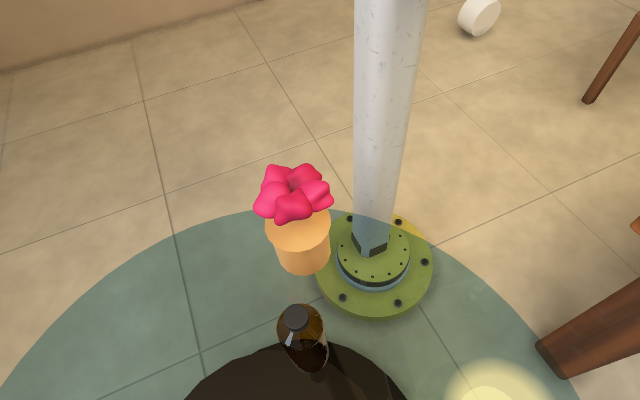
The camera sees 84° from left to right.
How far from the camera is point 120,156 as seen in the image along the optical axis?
148.6cm

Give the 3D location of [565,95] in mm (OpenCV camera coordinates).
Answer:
(1040, -443, 1514)

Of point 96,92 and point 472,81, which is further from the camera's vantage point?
point 96,92

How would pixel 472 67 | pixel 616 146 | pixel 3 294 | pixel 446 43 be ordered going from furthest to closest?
pixel 446 43 > pixel 472 67 > pixel 616 146 > pixel 3 294

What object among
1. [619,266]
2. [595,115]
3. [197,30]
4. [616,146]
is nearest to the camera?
[619,266]

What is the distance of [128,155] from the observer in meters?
1.486

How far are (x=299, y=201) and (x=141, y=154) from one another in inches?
49.07

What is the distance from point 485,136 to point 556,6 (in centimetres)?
113.8

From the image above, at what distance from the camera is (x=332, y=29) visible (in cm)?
195.2

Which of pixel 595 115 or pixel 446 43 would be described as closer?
pixel 595 115

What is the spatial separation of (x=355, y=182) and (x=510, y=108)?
3.439 feet

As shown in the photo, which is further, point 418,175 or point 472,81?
point 472,81

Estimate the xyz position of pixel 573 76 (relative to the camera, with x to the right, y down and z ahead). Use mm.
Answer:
(1123, -547, 1583)

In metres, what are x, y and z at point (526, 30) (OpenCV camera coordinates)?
(1.050, -0.862, 1.817)

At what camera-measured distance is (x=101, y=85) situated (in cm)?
179.5

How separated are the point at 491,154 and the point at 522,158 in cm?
10.9

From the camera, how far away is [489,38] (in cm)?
179.9

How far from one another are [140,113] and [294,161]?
80.3 cm

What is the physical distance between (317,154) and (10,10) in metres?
1.718

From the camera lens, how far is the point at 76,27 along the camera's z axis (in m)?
1.914

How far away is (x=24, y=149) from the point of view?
5.096 feet

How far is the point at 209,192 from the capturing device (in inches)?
52.74

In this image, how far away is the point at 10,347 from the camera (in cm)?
104.8
